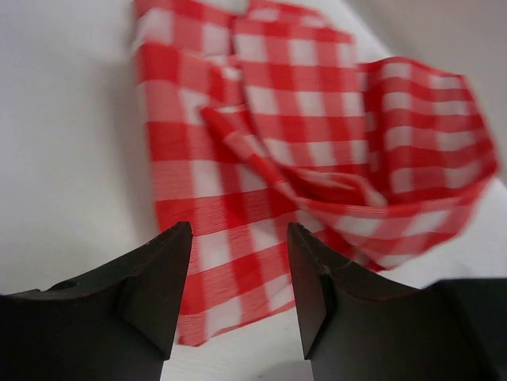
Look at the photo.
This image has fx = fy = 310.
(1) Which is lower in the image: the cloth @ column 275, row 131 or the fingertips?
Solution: The fingertips are lower in the image.
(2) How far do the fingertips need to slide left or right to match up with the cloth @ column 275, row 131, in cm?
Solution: 2.4 cm right to line up with the cloth @ column 275, row 131.
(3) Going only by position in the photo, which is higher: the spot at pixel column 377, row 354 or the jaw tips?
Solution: The jaw tips are higher in the photo.
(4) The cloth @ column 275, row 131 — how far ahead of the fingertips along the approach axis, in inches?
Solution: 5.6 in from the fingertips.
